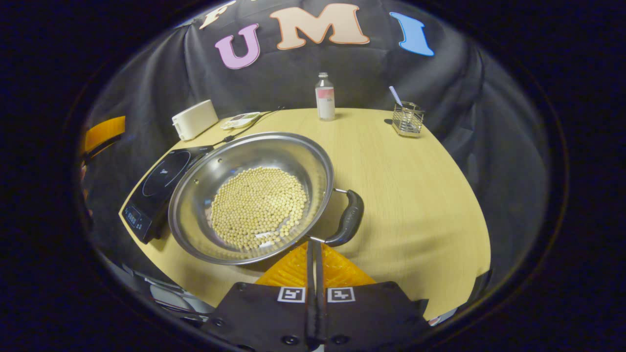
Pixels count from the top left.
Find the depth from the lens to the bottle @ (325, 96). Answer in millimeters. Roughly 443 mm from the viewpoint.
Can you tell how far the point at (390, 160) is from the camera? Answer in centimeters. Somewhere near 32.7 cm.
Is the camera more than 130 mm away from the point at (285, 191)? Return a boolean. true
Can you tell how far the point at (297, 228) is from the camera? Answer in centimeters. 21.8 cm.
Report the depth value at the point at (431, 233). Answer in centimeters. Somewhere near 18.7 cm.
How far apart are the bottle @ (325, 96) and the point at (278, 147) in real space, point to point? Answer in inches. Roughly 11.5 in in a straight line.
